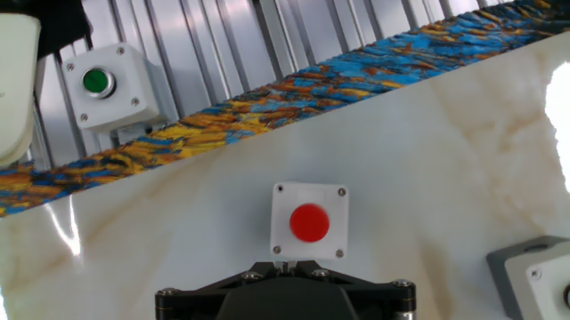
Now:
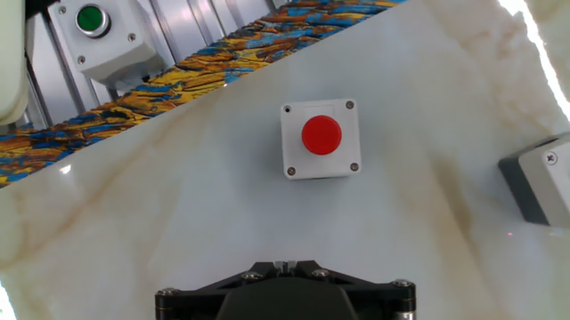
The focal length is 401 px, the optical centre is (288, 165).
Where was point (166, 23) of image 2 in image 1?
[175, 77]
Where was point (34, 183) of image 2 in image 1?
[29, 219]
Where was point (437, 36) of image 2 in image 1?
[441, 121]
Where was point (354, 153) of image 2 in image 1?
[340, 240]
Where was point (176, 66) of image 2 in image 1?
[180, 121]
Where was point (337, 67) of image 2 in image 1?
[338, 140]
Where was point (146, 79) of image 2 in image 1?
[149, 131]
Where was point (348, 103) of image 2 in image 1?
[340, 190]
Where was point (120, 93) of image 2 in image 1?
[122, 142]
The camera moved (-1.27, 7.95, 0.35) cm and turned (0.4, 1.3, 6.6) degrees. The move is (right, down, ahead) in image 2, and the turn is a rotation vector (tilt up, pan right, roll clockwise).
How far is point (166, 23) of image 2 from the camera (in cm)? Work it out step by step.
Same point in image 1: (175, 77)
Lens distortion: small
Without the rotation = (175, 77) rotated by (-0.4, -1.3, -6.6) degrees = (156, 93)
Shift in y = 93 - 23 = 70 px
Pixels from centre = 93 - 165 = -72 px
Depth = (focal length · move down - pixels from centre · move ahead) / shift = (401 · 7.95 - (-72) · 0.35) / 70 = (3187.95 - (-25.2)) / 70 = 3213.15 / 70 = 45.9 cm
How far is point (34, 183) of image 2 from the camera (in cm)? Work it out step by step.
Same point in image 1: (29, 219)
Lens distortion: small
Without the rotation = (29, 219) rotated by (-0.4, -1.3, -6.6) degrees = (24, 253)
Shift in y = 253 - 183 = 70 px
Pixels from centre = 253 - 165 = 88 px
Depth = (focal length · move down - pixels from centre · move ahead) / shift = (401 · 7.95 - 88 · 0.35) / 70 = (3187.95 - 30.8) / 70 = 3157.15 / 70 = 45.1 cm
